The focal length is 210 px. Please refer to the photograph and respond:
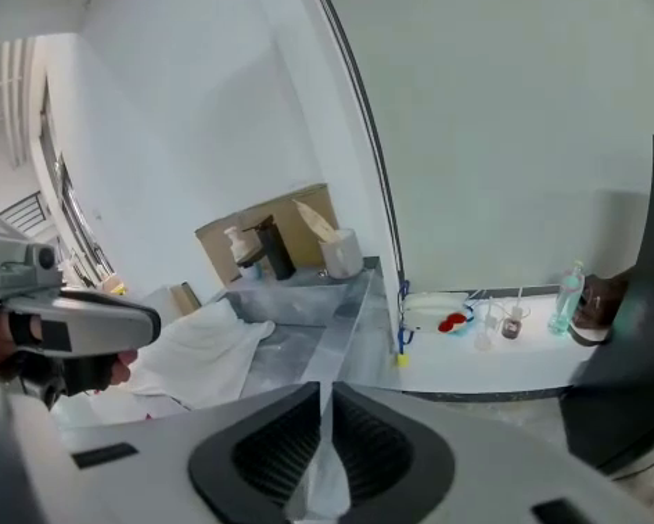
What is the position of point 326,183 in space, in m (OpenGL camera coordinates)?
(-0.002, 0.194, -0.506)

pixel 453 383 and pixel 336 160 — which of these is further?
pixel 453 383

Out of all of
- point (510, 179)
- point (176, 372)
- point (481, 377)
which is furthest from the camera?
point (481, 377)

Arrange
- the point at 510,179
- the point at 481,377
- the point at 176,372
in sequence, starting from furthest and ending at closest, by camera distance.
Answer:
1. the point at 481,377
2. the point at 510,179
3. the point at 176,372

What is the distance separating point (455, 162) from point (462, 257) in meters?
0.327

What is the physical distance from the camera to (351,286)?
1.429 feet

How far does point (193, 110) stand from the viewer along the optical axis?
0.550 meters

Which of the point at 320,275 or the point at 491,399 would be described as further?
the point at 491,399

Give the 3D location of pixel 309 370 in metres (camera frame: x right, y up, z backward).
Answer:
(-0.024, -0.152, -0.268)

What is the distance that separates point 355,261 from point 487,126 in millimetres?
567

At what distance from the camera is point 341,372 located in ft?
0.853

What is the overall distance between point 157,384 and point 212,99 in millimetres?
773

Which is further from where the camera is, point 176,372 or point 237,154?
point 237,154

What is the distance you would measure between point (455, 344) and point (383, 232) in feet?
1.611

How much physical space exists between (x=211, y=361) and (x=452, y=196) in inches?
34.42

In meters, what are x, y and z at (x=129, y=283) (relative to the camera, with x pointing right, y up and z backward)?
(-1.822, -0.158, -1.496)

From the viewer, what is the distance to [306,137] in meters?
0.491

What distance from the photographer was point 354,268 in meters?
0.451

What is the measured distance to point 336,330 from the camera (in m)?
0.328

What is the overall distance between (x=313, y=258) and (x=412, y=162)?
433 mm

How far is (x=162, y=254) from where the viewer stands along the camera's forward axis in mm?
999

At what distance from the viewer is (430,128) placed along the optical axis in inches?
21.33

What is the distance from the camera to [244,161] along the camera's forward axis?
0.582 m
